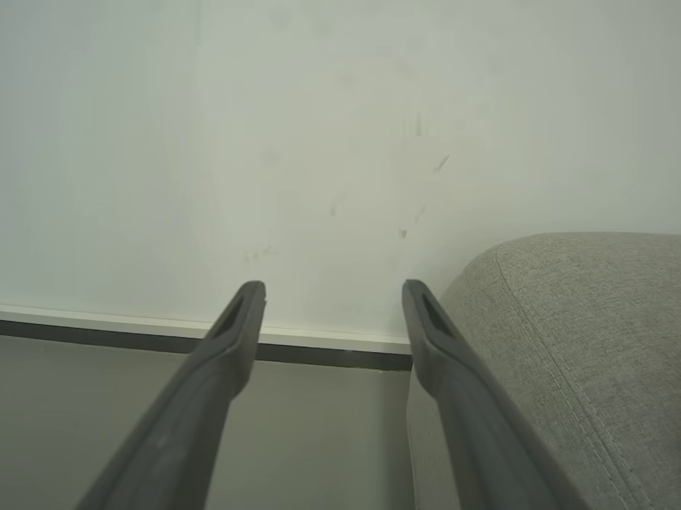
(1) How far does the point at (x=441, y=234) sit from the point at (x=399, y=168), in inches? Tell me briefly.
Solution: Somewhere around 3.8 inches.
(2) When you look at this picture and think about how far things are from the camera, which would you say is nearer, the point at (x=646, y=152) or the point at (x=6, y=391)? Answer in a sentence.
Solution: The point at (x=646, y=152) is closer to the camera.
(3) How far is the dark skirting near (x=69, y=331) located from the point at (x=79, y=196), in inches? Tell me briefly.
Solution: Approximately 10.6 inches.
